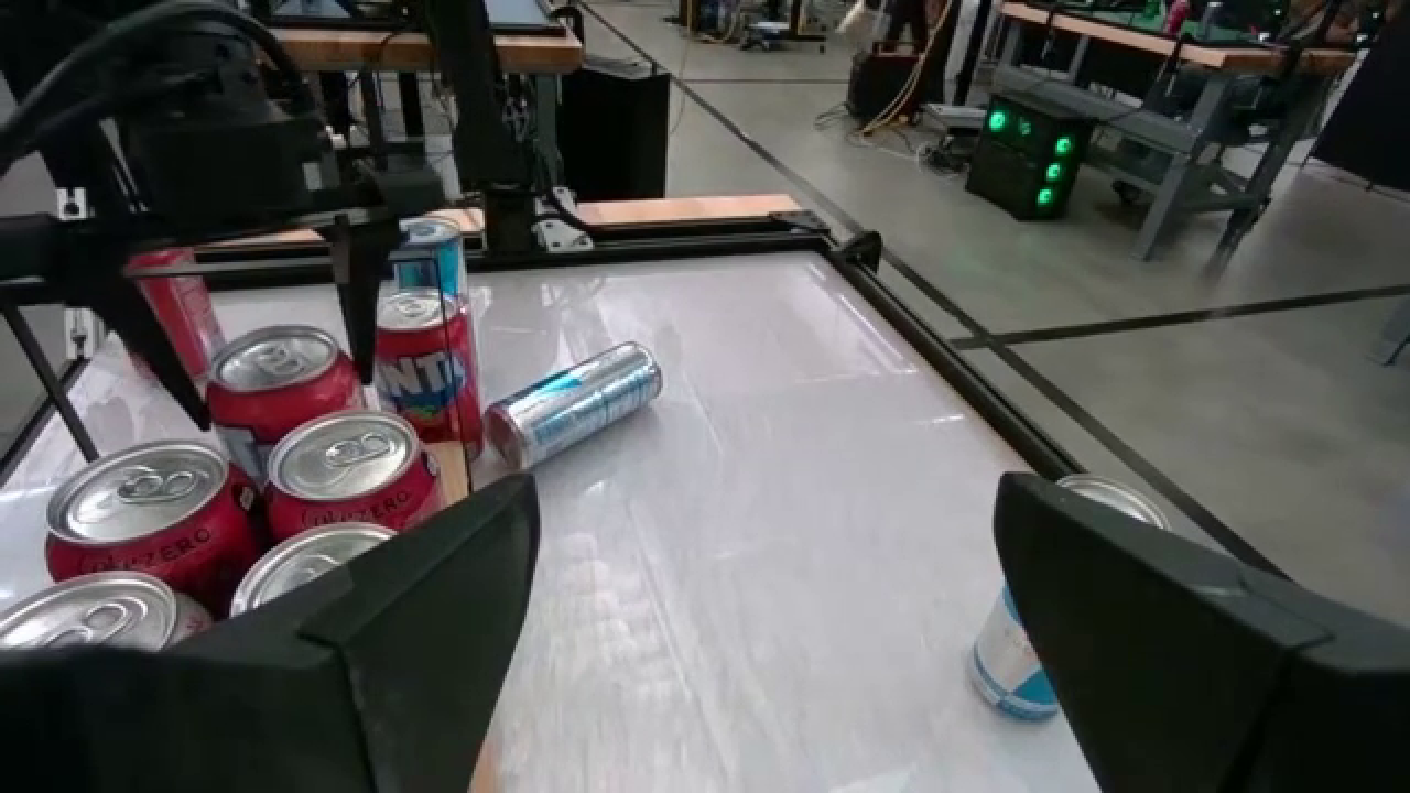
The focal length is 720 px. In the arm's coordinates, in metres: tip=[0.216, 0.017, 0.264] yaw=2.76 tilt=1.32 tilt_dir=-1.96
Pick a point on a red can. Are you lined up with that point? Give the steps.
Red can: at (155, 516)
Spot straight below the gripper: below the picture
Offset right in the picture: about -0.197 m
Offset up in the picture: about 0.099 m
Picture right, in the arm's axes = (cos(yaw), sin(yaw)) = (cos(2.76), sin(2.76)) = (-0.928, 0.372)
Picture up, in the arm's axes = (-sin(yaw), cos(yaw)) = (-0.372, -0.928)
Move = offset right * picture right + offset up * picture up = -0.197 * (-0.928, 0.372) + 0.099 * (-0.372, -0.928) = (0.146, -0.165) m
New position = tip + move = (0.216, 0.017) + (0.146, -0.165) = (0.362, -0.148) m
Length of the move = sqrt(0.146^2 + (-0.165)^2) = 0.220 m
Lined up (within 0.02 m)? 0.220 >= 0.02, so no
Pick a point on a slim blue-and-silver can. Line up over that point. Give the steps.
Slim blue-and-silver can: at (1005, 672)
Spot straight below the gripper: below the picture
Offset right in the picture: about 0.160 m
Offset up in the picture: about 0.147 m
Picture right, in the arm's axes = (cos(yaw), sin(yaw)) = (cos(2.76), sin(2.76)) = (-0.928, 0.372)
Picture up, in the arm's axes = (-sin(yaw), cos(yaw)) = (-0.372, -0.928)
Move = offset right * picture right + offset up * picture up = 0.160 * (-0.928, 0.372) + 0.147 * (-0.372, -0.928) = (-0.203, -0.077) m
New position = tip + move = (0.216, 0.017) + (-0.203, -0.077) = (0.013, -0.060) m
Length of the move = sqrt((-0.203)^2 + (-0.077)^2) = 0.217 m
Already lined up (within 0.02 m)? 0.217 >= 0.02, so no
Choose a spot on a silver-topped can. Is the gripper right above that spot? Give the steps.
Silver-topped can: at (584, 397)
Spot straight below the gripper: below the picture
Offset right in the picture: about -0.087 m
Offset up in the picture: about 0.346 m
Picture right, in the arm's axes = (cos(yaw), sin(yaw)) = (cos(2.76), sin(2.76)) = (-0.928, 0.372)
Picture up, in the arm's axes = (-sin(yaw), cos(yaw)) = (-0.372, -0.928)
Move = offset right * picture right + offset up * picture up = -0.087 * (-0.928, 0.372) + 0.346 * (-0.372, -0.928) = (-0.048, -0.353) m
New position = tip + move = (0.216, 0.017) + (-0.048, -0.353) = (0.168, -0.336) m
Length of the move = sqrt((-0.048)^2 + (-0.353)^2) = 0.356 m
Lined up (within 0.02 m)? 0.356 >= 0.02, so no
